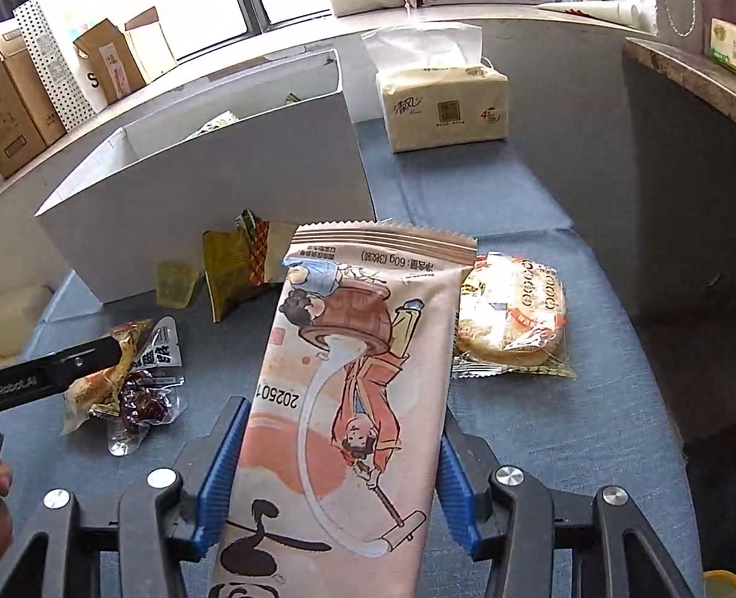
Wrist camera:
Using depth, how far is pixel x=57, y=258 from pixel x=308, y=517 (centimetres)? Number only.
86.7
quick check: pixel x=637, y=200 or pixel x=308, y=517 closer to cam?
pixel x=308, y=517
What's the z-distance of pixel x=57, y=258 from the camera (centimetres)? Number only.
61.5
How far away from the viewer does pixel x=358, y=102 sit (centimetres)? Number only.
46.2
